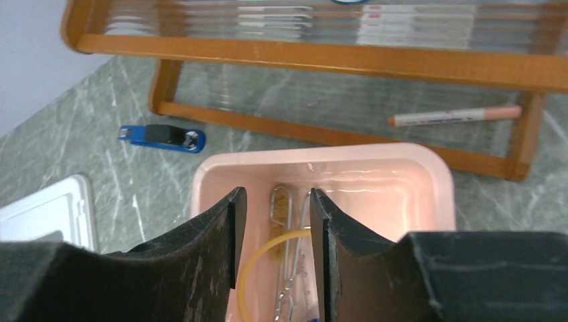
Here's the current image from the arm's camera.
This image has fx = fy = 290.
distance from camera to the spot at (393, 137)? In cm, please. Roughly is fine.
35 cm
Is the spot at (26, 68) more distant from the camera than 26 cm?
yes
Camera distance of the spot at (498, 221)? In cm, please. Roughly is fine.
30 cm
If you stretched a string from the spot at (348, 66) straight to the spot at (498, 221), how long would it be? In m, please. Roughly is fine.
0.24 m
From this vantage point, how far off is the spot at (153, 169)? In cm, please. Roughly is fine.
48 cm
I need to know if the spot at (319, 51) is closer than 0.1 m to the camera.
no
